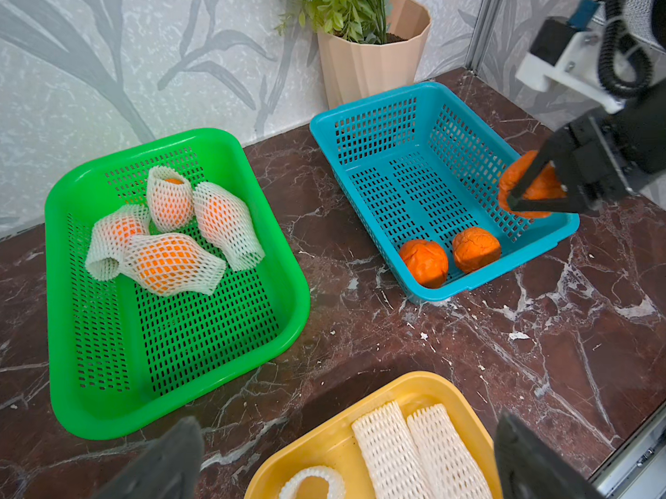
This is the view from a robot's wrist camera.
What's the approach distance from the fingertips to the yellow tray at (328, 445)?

approx. 16.0 cm

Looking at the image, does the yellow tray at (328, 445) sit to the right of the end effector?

no

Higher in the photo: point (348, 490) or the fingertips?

the fingertips

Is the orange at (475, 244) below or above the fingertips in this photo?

above

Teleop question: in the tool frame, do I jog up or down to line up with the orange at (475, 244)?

down

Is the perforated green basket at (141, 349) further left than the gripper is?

yes

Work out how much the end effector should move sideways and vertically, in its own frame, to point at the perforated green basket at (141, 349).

27.2 cm to the left, 20.0 cm down

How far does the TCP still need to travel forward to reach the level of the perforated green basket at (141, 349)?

approx. 25.3 cm

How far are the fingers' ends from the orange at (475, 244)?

approx. 39.1 cm

